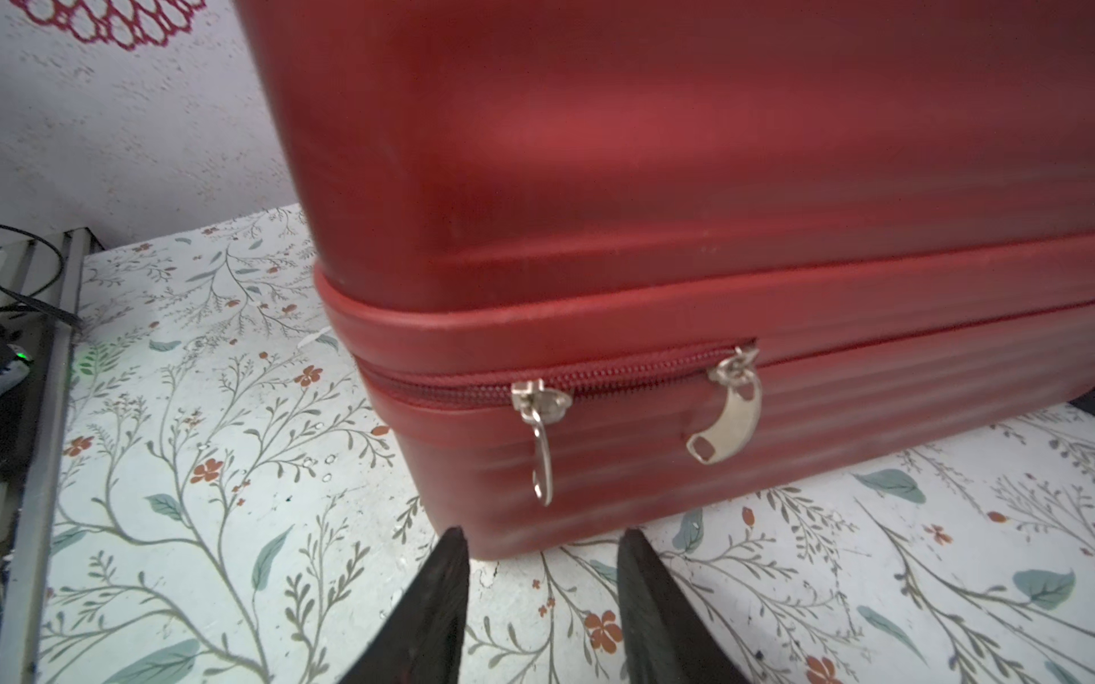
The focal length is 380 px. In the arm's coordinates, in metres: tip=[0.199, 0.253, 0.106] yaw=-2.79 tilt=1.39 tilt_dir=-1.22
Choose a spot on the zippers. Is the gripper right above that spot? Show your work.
Zippers: at (599, 379)
Where the gripper would land: (552, 681)
Error right in the picture ≈ 0.014 m
Error up in the picture ≈ 0.025 m
Picture right, in the arm's axes = (cos(yaw), sin(yaw)) = (cos(-2.79), sin(-2.79)) = (-0.939, -0.344)
Picture up, in the arm's axes = (-sin(yaw), cos(yaw)) = (0.344, -0.939)
Move = error right × picture right + error up × picture up = 0.014 × (-0.939, -0.344) + 0.025 × (0.344, -0.939) = (-0.005, -0.028) m
Target = tip + move = (0.199, 0.253) + (-0.005, -0.028) = (0.194, 0.225) m
Length of the move = √((-0.005)² + (-0.028)²) = 0.028 m
Lined up (within 0.02 m)? 0.028 ≥ 0.02, so no
